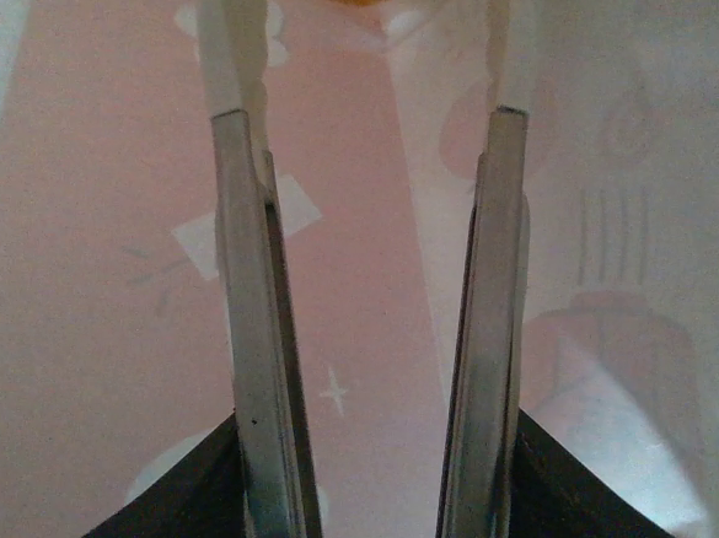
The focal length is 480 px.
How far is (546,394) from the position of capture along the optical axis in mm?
165

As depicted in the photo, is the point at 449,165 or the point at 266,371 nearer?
the point at 266,371

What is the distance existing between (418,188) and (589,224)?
0.254 ft

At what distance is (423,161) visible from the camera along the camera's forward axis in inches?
7.89

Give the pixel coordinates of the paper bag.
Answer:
(382, 339)

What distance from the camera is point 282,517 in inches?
2.93

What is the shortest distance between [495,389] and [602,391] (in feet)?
0.296

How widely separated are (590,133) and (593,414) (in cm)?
8.8

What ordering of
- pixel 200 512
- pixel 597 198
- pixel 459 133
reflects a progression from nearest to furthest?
pixel 200 512
pixel 597 198
pixel 459 133

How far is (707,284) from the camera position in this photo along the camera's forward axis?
12.2 cm

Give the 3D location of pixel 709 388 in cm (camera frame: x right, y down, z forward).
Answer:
(9.2, 3.2, 12.4)

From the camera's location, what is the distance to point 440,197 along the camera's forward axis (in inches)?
7.67

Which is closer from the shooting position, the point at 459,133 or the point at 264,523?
the point at 264,523

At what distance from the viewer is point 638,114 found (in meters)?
0.130

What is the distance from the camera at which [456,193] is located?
188mm

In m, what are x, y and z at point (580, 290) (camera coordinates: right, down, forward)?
(0.070, 0.007, 0.150)

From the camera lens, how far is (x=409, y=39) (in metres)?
0.200

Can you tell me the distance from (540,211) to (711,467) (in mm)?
86
